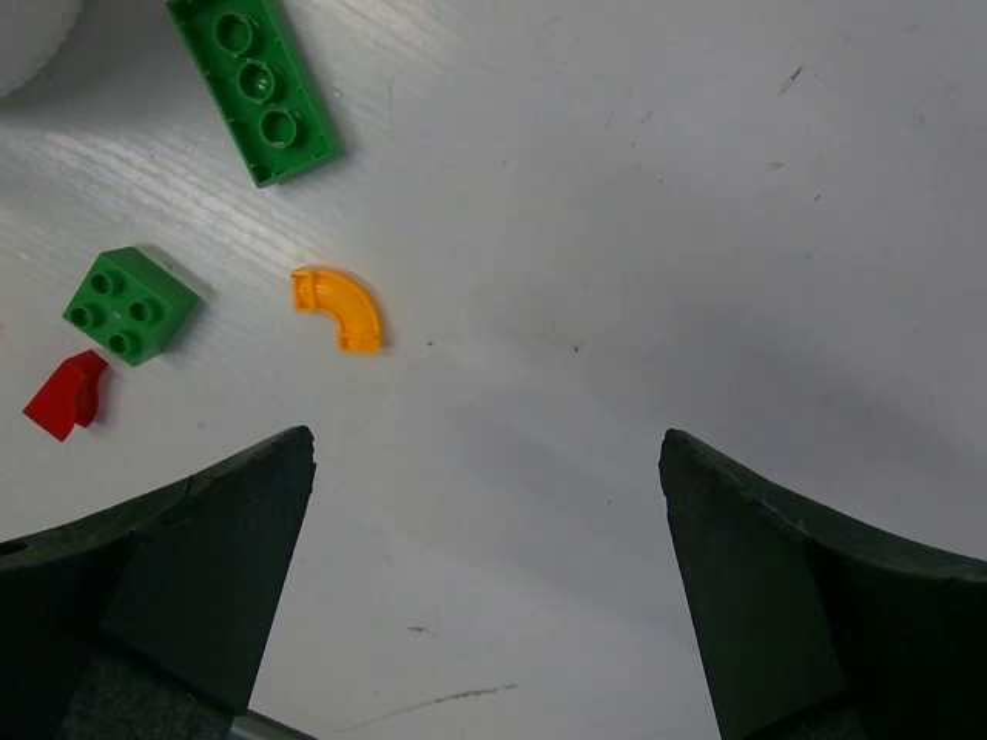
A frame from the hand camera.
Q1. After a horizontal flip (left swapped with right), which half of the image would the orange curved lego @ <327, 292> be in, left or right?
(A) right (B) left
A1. (A) right

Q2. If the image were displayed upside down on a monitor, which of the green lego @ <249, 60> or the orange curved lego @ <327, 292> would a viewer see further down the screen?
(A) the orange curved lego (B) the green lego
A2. (B) the green lego

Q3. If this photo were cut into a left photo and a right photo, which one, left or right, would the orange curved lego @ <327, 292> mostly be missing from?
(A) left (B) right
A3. (B) right

